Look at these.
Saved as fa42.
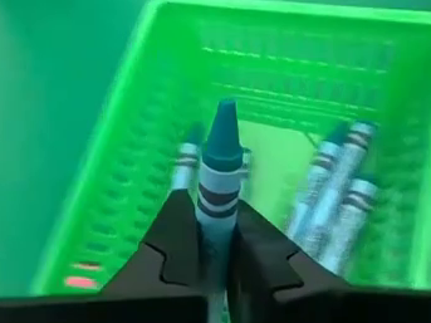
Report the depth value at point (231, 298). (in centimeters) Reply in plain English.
8.7 cm from the camera.
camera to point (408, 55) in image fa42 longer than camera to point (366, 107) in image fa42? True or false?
false
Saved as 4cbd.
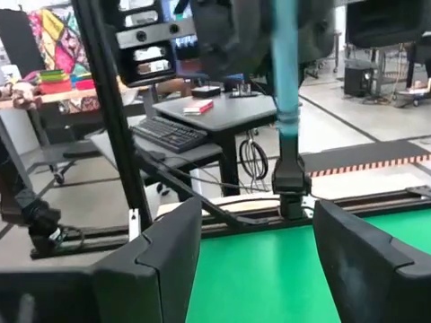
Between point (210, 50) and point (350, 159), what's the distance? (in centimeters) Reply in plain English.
Around 288.9 cm, point to point.
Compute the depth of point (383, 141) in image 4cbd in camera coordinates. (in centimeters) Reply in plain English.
Maybe 300.8 cm.
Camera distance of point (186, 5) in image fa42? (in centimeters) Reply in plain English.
Estimated at 15.9 cm.
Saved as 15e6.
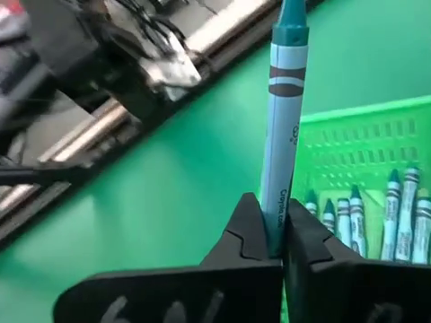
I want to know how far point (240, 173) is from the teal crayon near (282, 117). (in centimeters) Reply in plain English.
That's roughly 22.6 cm.
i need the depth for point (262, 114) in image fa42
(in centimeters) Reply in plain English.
Estimated at 20.1 cm.
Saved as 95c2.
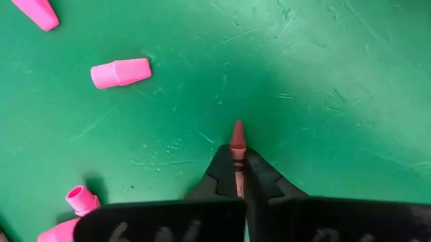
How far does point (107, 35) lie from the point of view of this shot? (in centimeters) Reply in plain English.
Its depth is about 9.9 cm.
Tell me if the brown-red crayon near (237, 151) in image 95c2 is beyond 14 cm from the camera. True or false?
false
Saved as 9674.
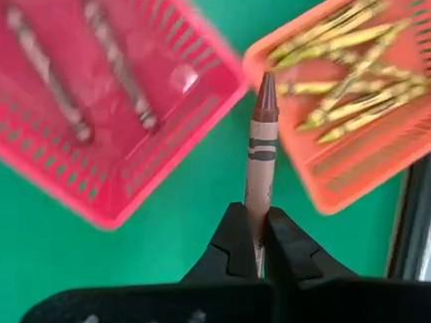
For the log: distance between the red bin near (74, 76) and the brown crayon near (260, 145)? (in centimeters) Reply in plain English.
Looks like 16.5 cm.
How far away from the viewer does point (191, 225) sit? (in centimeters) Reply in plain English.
Somewhere near 25.2 cm.
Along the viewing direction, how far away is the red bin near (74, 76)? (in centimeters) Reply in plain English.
21.0 cm or so.
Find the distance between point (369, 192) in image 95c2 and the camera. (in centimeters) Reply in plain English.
10.7 cm or so.
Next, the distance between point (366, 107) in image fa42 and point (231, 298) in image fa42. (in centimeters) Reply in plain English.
Looks like 12.1 cm.
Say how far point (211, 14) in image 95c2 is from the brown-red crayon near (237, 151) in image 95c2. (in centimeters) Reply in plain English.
I'd say 6.1 cm.
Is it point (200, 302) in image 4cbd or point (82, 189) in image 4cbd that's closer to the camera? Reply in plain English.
Point (200, 302) in image 4cbd is closest.
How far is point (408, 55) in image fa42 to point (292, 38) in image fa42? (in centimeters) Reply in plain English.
I get 4.1 cm.
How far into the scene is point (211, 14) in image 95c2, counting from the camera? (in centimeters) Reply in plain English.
Around 9.2 cm.
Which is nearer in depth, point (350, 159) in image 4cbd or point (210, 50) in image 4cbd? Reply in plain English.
Point (210, 50) in image 4cbd, it seems.
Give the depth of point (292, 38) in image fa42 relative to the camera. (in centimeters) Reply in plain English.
I'd say 16.0 cm.
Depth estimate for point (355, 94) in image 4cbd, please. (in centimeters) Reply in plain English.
472.6 cm, roughly.
